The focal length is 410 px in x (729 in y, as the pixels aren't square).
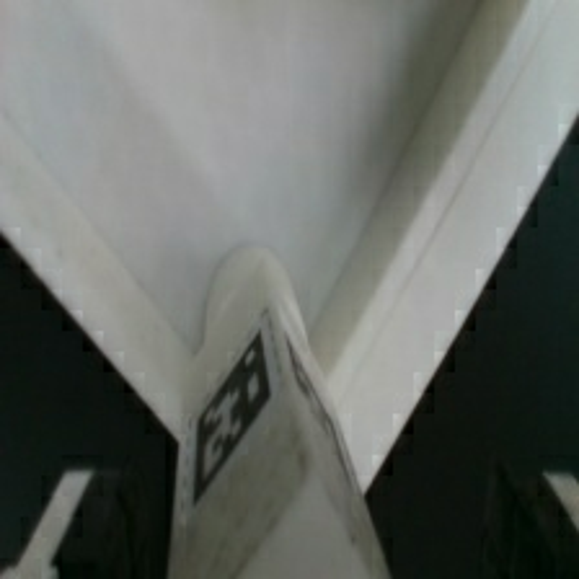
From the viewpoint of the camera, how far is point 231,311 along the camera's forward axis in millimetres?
122

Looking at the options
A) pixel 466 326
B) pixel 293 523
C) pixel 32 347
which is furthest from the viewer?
pixel 466 326

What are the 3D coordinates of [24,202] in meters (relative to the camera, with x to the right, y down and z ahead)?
(-0.074, -0.013, 0.112)

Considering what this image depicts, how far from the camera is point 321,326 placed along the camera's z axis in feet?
0.490

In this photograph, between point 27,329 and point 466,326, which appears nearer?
point 27,329

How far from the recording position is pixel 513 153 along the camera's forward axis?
0.421 ft

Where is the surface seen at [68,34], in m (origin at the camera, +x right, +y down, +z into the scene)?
(-0.070, -0.044, 0.127)

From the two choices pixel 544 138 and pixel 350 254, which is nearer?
pixel 544 138

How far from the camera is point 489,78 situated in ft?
0.405

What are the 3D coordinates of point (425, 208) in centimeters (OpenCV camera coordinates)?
(4.1, -1.3, 12.7)

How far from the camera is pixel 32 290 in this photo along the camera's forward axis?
14.1 centimetres

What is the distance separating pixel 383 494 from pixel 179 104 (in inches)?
4.75

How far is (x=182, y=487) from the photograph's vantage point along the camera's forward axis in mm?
92

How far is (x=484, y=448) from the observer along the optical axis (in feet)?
0.589

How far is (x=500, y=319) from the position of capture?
6.66 inches

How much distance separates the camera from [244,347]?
0.340 ft

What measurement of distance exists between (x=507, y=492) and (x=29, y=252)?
0.393ft

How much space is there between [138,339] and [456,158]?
0.337 feet

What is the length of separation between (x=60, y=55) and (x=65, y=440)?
78mm

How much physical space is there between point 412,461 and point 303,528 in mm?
123

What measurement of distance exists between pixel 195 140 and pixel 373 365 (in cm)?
7.3

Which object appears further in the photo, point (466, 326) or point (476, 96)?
point (466, 326)

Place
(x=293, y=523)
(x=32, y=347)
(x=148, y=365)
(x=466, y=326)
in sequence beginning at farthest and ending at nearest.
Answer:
(x=466, y=326) > (x=32, y=347) > (x=148, y=365) > (x=293, y=523)
